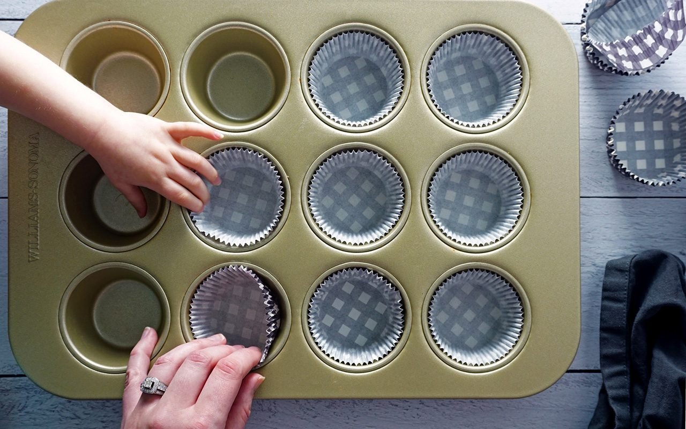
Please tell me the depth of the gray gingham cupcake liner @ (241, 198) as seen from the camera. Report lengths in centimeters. The gray gingham cupcake liner @ (241, 198) sits 37.7cm from the camera.
